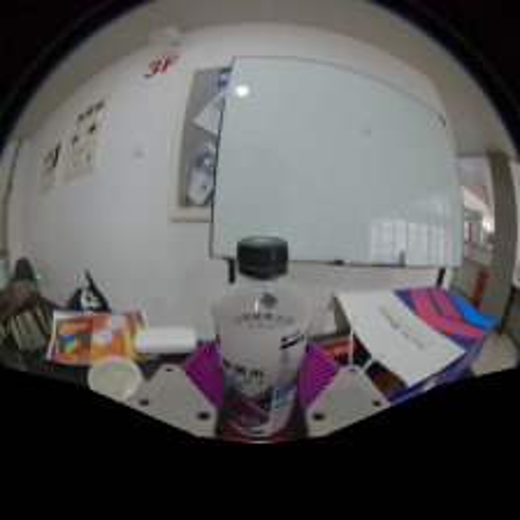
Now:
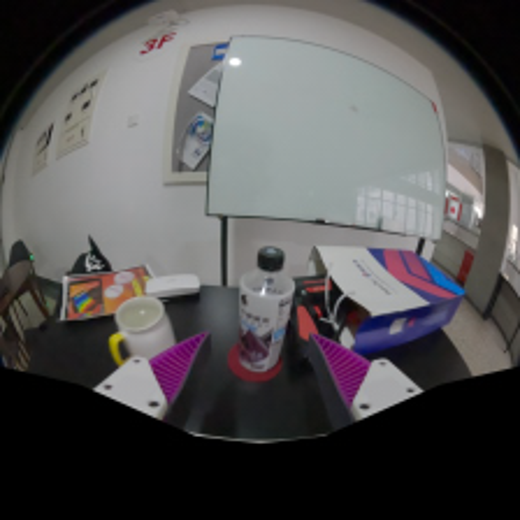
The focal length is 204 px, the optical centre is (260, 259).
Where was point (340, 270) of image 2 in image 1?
[365, 324]
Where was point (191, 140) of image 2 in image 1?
[198, 173]
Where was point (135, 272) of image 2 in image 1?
[129, 318]
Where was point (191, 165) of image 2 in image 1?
[198, 201]
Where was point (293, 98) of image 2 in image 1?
[302, 122]
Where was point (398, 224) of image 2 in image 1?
[418, 256]
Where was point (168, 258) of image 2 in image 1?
[174, 299]
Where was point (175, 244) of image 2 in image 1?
[181, 285]
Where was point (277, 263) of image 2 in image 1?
moved
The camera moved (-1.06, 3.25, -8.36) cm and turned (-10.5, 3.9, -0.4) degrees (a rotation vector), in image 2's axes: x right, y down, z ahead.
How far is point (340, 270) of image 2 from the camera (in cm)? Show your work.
In image 1: (365, 324)
Lens distortion: too large to triangulate
Estimated depth ≈ 43.6 cm
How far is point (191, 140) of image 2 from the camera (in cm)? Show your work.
In image 1: (198, 173)
Lens distortion: too large to triangulate
Estimated depth ≈ 94.1 cm
